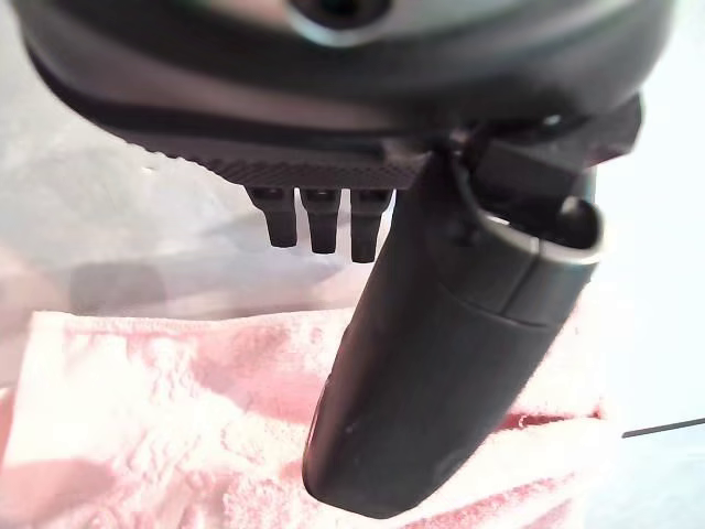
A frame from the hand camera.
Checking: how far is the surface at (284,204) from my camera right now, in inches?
6 in

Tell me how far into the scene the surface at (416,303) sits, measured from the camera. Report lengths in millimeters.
61 mm

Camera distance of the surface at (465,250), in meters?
0.05 m

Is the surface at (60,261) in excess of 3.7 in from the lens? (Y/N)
Y

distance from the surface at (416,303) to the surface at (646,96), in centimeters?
24 cm

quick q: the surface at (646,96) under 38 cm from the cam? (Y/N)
Y

